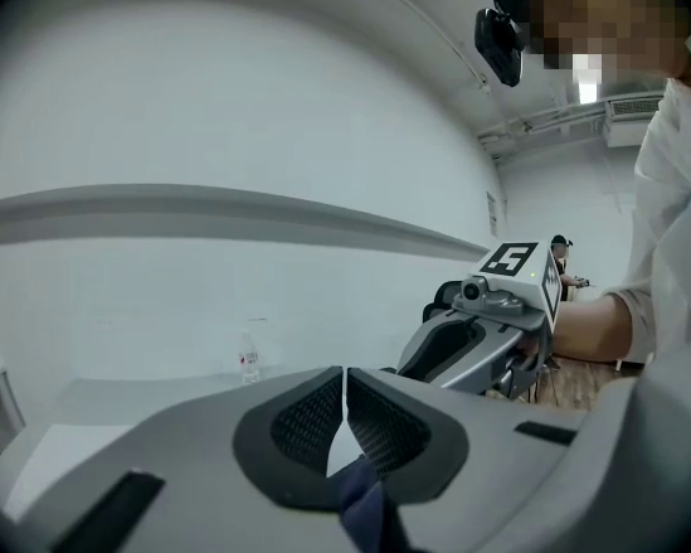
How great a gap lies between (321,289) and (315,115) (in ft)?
2.81

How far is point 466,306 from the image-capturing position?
0.19 meters

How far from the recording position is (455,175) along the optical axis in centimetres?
143.7

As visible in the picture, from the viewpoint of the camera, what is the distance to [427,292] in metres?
1.42

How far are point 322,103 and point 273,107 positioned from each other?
26.8 cm

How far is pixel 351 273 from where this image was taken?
103.9cm

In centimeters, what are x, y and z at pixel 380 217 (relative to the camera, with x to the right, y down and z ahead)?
(18.7, -31.5, 97.6)

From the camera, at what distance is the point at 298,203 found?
0.77 meters

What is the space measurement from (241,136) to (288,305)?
0.74 m

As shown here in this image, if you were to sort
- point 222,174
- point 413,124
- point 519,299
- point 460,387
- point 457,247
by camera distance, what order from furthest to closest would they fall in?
1. point 457,247
2. point 413,124
3. point 222,174
4. point 519,299
5. point 460,387

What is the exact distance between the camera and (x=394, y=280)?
1219 millimetres

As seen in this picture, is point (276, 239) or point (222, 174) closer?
point (222, 174)

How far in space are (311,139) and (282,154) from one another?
0.560ft

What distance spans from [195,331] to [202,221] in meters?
0.45

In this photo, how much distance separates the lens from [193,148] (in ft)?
1.61

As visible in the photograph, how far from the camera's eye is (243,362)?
0.61 meters

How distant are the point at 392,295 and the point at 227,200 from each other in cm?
104.5

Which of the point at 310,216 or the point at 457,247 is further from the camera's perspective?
the point at 457,247

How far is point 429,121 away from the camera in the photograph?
127.6 cm

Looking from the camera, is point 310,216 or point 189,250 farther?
point 310,216

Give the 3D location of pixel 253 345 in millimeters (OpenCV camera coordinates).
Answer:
(-337, 254, 632)

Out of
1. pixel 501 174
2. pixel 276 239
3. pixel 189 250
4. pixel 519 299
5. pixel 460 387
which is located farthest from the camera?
pixel 501 174

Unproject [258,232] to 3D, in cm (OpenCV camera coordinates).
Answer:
(-38.0, -19.4, 77.8)
